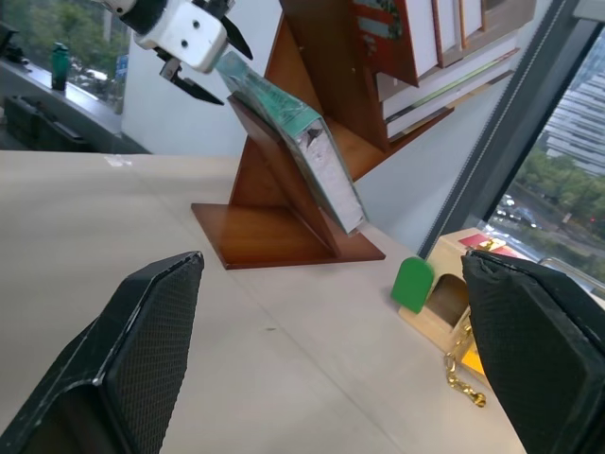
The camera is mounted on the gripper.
For the spot at pixel (x=431, y=257) and the wooden bookshelf at (x=283, y=204), whose distance to the camera is larger?
A) the spot at pixel (x=431, y=257)
B) the wooden bookshelf at (x=283, y=204)
-> B)
Work out how far the spot at pixel (x=431, y=257) is from the wooden bookshelf at (x=283, y=204).
A) 26.2 cm
B) 39.9 cm
-> A)
Is the spot at pixel (x=329, y=153) nearer to the camera than the spot at pixel (x=178, y=377), or the other way round?
A) the spot at pixel (x=178, y=377)
B) the spot at pixel (x=329, y=153)
-> A)
